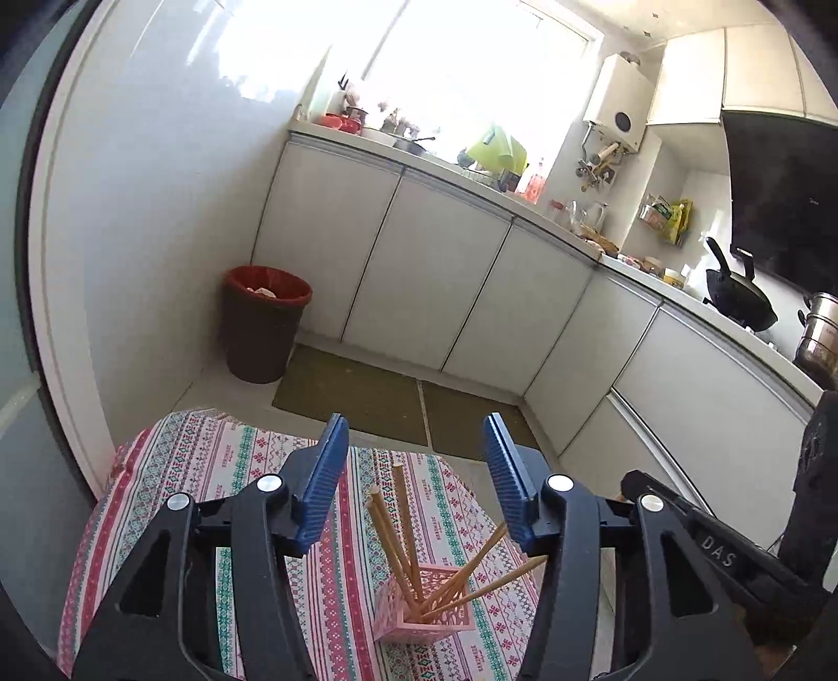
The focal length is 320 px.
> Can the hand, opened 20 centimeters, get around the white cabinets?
no
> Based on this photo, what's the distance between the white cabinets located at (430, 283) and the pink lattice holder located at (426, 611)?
It comes to 97.7 centimeters.
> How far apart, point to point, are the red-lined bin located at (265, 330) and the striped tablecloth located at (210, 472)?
Approximately 54.2 centimeters.
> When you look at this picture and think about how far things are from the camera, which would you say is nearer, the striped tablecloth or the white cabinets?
That's the striped tablecloth.
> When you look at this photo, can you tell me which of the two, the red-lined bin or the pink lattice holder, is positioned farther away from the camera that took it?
Probably the red-lined bin.
